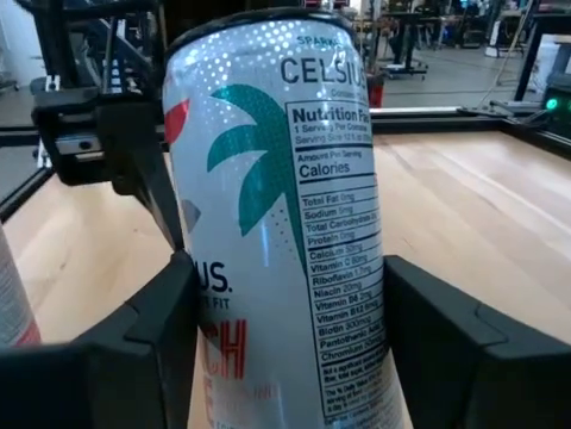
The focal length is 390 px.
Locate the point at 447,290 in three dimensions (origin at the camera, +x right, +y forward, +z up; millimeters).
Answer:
(35, 87, -16)

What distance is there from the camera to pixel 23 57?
13.040 feet

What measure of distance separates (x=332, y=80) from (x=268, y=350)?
6.2 cm

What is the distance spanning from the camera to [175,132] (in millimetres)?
91

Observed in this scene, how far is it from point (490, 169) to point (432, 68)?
5.402 metres

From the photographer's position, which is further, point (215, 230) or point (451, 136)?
point (451, 136)

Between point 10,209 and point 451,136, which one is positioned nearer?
point 10,209

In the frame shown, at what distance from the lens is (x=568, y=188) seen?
1.578 ft

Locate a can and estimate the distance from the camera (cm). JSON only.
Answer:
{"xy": [274, 227], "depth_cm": 8.4}

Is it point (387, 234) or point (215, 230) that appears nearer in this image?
point (215, 230)

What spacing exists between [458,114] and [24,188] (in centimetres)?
70.4

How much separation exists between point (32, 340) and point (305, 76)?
0.640ft

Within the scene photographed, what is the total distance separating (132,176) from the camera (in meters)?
0.200

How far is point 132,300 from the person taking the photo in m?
0.076

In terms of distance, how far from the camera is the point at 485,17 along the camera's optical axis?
5.286 metres

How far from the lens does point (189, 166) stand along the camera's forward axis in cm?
8.9

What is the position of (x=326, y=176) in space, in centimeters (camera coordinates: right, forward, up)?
(0.9, 8.6, 0.8)

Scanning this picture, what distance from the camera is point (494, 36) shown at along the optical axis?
537.1 centimetres
